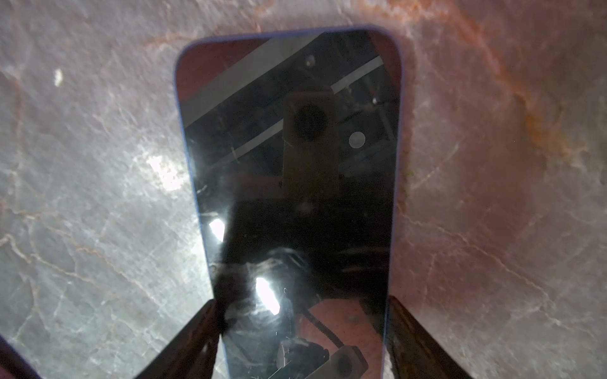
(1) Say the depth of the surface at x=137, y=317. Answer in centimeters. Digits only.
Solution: 10
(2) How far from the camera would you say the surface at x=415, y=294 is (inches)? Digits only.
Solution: 4
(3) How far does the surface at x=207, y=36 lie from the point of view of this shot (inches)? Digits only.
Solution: 3
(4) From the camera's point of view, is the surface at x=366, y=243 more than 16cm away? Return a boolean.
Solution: False
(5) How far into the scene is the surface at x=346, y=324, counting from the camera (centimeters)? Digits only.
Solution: 9
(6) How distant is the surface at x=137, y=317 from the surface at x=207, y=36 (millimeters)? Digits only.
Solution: 119
